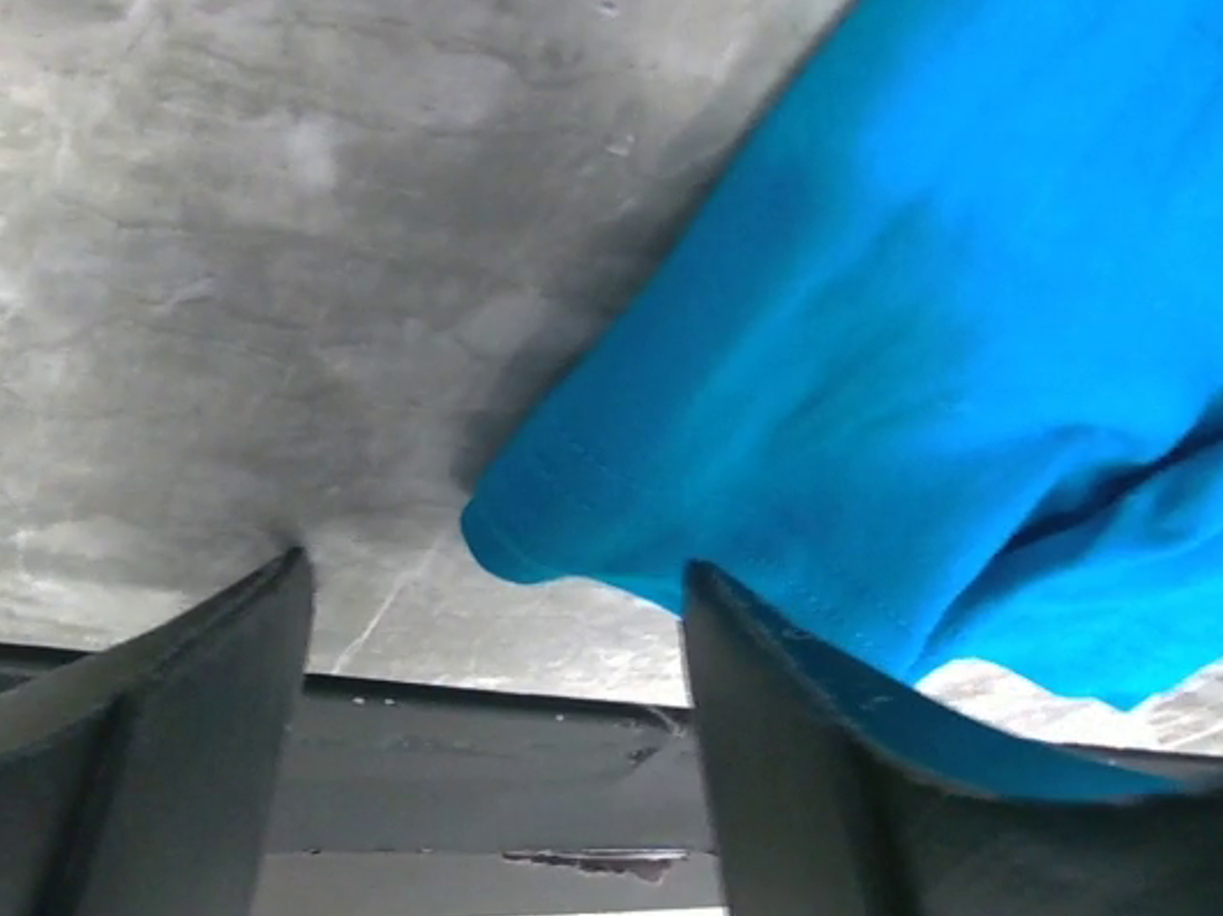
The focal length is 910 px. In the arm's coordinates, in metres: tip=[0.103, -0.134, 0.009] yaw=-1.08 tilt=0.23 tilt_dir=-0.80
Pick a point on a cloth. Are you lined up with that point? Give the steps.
Cloth: at (935, 381)
Spot straight below the gripper: (491, 564)
Gap right in the image ~ 0.069 m
Gap up in the image ~ 0.031 m
Image right, in the arm's axes = (cos(yaw), sin(yaw)) = (cos(-1.08), sin(-1.08)) = (0.471, -0.882)
Image up, in the arm's axes = (-sin(yaw), cos(yaw)) = (0.882, 0.471)
Move = gap right * image right + gap up * image up = 0.069 * (0.471, -0.882) + 0.031 * (0.882, 0.471) = (0.060, -0.046) m
New position = tip + move = (0.103, -0.134) + (0.060, -0.046) = (0.163, -0.180) m
Length of the move = sqrt(0.060**2 + (-0.046)**2) = 0.076 m
Lined up (within 0.02 m)? 0.076 >= 0.02, so no
